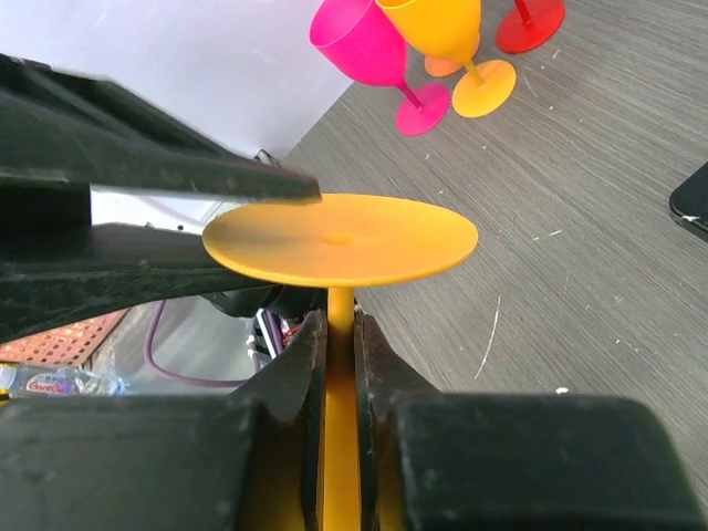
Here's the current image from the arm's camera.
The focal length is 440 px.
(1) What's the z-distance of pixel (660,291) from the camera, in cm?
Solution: 32.6cm
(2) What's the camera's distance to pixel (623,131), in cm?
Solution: 38.2cm
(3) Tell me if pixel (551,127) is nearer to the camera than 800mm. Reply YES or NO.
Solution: YES
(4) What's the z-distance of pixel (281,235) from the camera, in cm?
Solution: 12.0cm
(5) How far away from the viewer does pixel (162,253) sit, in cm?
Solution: 10.7cm
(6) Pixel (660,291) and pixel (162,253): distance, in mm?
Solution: 358mm
